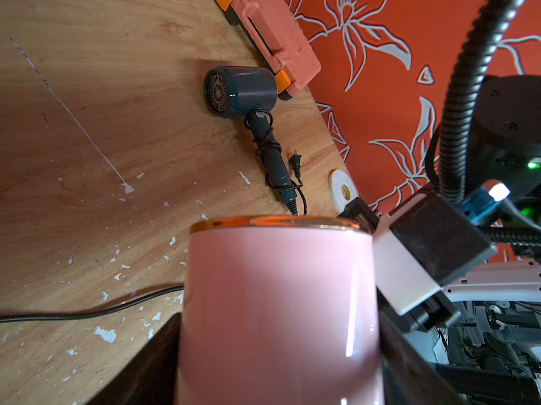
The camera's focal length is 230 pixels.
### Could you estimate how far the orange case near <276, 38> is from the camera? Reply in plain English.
The orange case near <276, 38> sits 19.1 inches from the camera.

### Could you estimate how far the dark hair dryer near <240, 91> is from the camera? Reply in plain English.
The dark hair dryer near <240, 91> sits 13.8 inches from the camera.

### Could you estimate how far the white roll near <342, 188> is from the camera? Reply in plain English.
The white roll near <342, 188> sits 24.1 inches from the camera.

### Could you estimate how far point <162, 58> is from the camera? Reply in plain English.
Point <162, 58> sits 13.6 inches from the camera.

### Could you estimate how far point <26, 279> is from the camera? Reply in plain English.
Point <26, 279> sits 7.8 inches from the camera.

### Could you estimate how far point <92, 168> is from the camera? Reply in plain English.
Point <92, 168> sits 9.8 inches from the camera.

